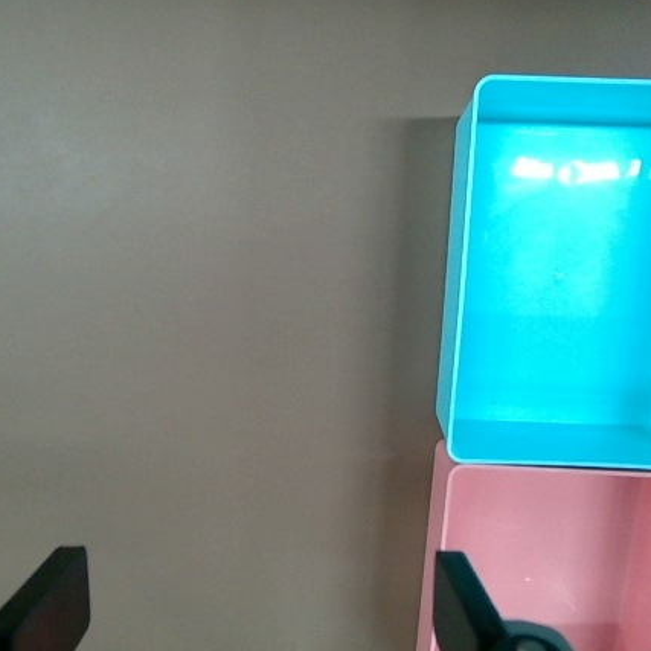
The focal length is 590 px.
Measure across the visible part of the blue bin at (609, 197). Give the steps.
True size ≈ 32.3 cm
Edge pixels: (593, 465), (621, 79)
Size in pixels = √((621 - 593)² + (465 - 79)²) = 387 px
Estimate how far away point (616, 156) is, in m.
0.567
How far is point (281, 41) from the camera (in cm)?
55.4
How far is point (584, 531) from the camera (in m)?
0.627
